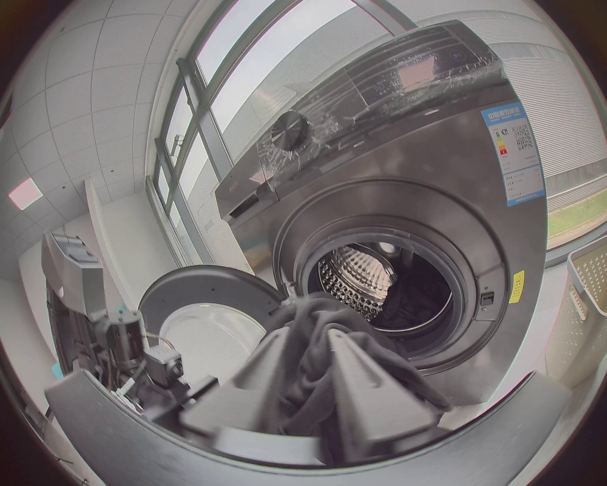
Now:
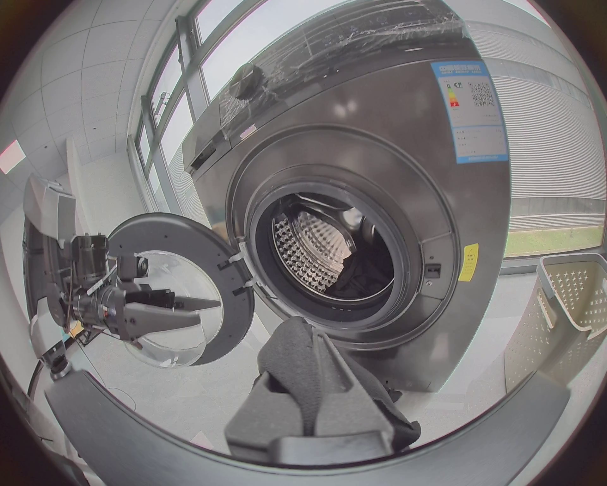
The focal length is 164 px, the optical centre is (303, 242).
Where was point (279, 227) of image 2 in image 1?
[322, 267]
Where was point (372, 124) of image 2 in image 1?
[432, 175]
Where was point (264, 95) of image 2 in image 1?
[317, 147]
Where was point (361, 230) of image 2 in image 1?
[401, 257]
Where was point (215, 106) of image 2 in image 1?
[254, 155]
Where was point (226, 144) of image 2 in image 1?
[272, 195]
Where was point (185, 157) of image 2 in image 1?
[221, 206]
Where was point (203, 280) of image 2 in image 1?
[254, 328]
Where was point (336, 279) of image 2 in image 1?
[381, 308]
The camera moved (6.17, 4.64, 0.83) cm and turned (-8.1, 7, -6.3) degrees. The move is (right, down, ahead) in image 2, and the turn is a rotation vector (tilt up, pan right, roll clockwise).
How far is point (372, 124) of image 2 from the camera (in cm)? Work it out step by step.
Same point in image 1: (432, 175)
Lens distortion: too large to triangulate
Depth ≈ 14.8 cm
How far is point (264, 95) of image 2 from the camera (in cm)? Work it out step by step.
Same point in image 1: (317, 147)
Lens distortion: too large to triangulate
Depth ≈ 17.7 cm
